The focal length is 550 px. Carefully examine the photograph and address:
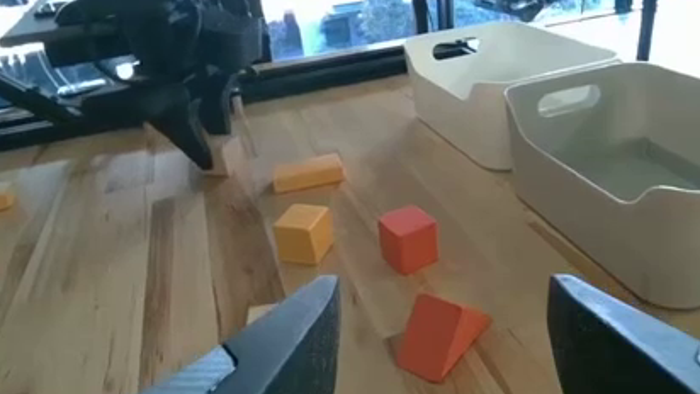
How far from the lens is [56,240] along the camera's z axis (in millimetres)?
462

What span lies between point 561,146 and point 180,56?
31.5 cm

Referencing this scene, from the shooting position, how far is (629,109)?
0.442m

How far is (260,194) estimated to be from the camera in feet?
1.600

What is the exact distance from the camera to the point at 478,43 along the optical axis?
617 millimetres

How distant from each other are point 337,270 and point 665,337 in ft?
1.000

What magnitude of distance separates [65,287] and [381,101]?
402 mm

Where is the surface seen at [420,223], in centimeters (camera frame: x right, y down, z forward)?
(4.6, 1.7, 35.7)

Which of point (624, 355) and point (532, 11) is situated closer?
point (624, 355)

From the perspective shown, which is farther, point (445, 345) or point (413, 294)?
point (413, 294)

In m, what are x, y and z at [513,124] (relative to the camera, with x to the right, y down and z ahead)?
(0.120, -0.053, 0.395)

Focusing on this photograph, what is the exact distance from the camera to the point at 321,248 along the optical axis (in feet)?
1.270

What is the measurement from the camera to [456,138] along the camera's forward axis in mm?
512

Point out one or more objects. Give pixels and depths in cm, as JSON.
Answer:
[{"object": "red block", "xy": [437, 333], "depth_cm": 28.4}]

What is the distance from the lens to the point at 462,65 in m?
0.613

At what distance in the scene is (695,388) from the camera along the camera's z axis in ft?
0.196

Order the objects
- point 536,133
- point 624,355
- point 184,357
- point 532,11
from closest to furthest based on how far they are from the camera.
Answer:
point 624,355, point 184,357, point 536,133, point 532,11

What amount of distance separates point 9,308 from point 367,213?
0.835ft
